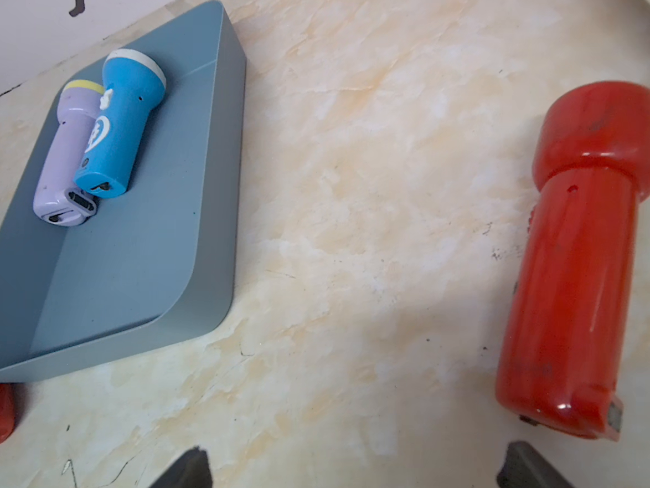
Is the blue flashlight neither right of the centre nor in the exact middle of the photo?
Yes.

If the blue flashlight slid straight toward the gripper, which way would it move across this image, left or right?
Right.

